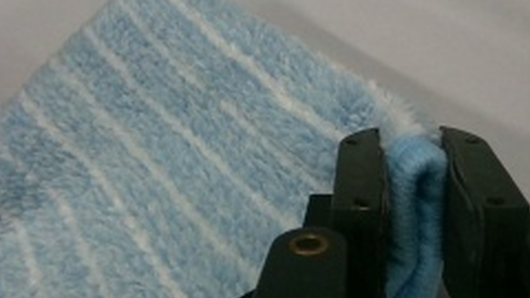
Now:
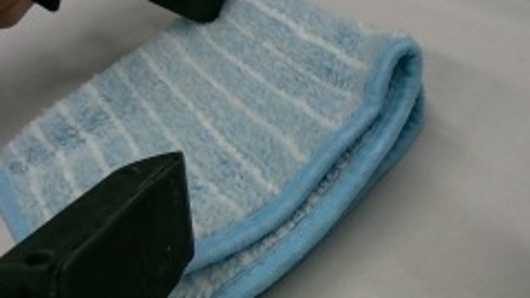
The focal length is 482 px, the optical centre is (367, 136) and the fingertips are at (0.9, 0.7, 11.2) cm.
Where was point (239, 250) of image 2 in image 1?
out of view
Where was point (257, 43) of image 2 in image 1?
[210, 99]
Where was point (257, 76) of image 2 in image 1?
[216, 160]
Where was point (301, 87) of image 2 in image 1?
[287, 191]
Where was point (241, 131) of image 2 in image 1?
[196, 263]
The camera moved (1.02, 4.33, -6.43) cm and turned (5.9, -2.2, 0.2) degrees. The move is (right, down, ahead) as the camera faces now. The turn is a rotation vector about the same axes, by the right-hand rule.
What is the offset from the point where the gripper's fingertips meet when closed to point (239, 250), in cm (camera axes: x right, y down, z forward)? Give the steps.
Same point in image 1: out of view, so can't triangulate
Depth by eye ≈ 14.7 cm
Right of the camera = (x - centre x) * depth / focal length = (239 - 367) * 14.7 / 482 = -3.9 cm
Down from the camera = (y - centre y) * depth / focal length = (250 - 136) * 14.7 / 482 = 3.5 cm
Offset = (right, down, depth) - fingertips = (-3.9, 3.5, 14.7) - (0.9, 0.7, 11.2) = (-4.8, 2.8, 3.5) cm
Between the fingers? no
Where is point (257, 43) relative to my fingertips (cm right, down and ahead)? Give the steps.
Same point in image 1: (210, 99)
Lens distortion: small
Without the rotation = (210, 99) rotated by (-5.9, 2.2, -0.2) degrees = (231, 149)
Parallax in y = 149 - 43 = 106 px
Pixels from centre = 149 - 136 = 13 px
Depth = (focal length * move down - pixels from centre * move ahead) / parallax = (482 * 4.33 - 13 * (-6.43)) / 106 = (2087.06 - (-83.59)) / 106 = 2170.65 / 106 = 20.5 cm
Right of the camera = (x - centre x) * depth / focal length = (257 - 367) * 20.5 / 482 = -4.7 cm
Down from the camera = (y - centre y) * depth / focal length = (43 - 136) * 20.5 / 482 = -4.0 cm
Offset = (right, down, depth) - fingertips = (-4.7, -4.0, 20.5) - (0.9, 0.7, 11.2) = (-5.6, -4.7, 9.3) cm
Between the fingers? no
